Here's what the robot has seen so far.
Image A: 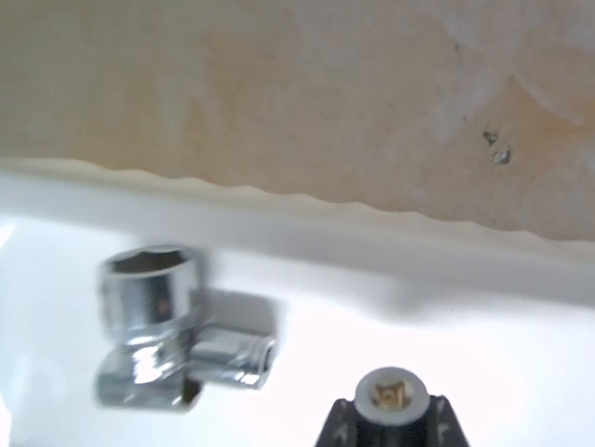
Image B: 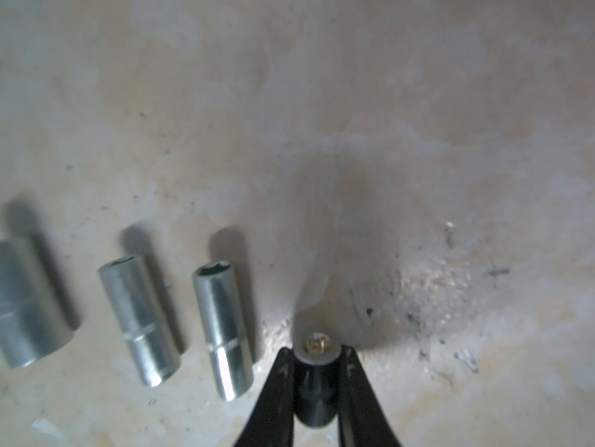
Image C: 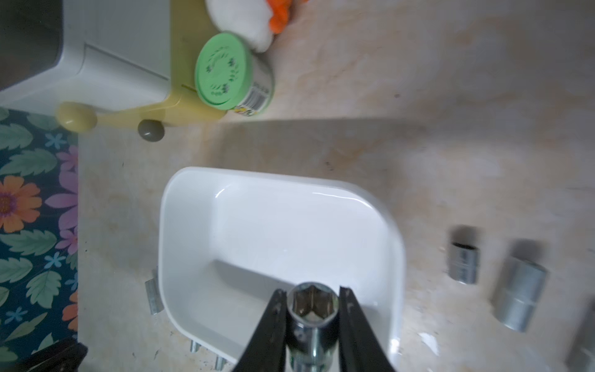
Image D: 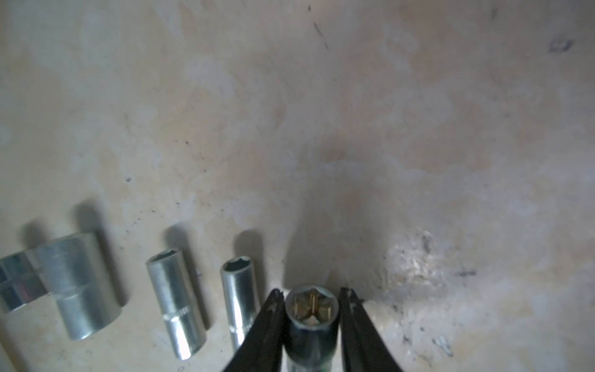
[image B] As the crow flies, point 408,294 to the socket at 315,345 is 4 centimetres.
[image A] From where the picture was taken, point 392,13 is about 10 centimetres away.
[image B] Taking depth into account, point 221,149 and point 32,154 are 8 centimetres apart.
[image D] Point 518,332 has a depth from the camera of 9 centimetres.
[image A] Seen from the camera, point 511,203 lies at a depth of 10 centimetres.
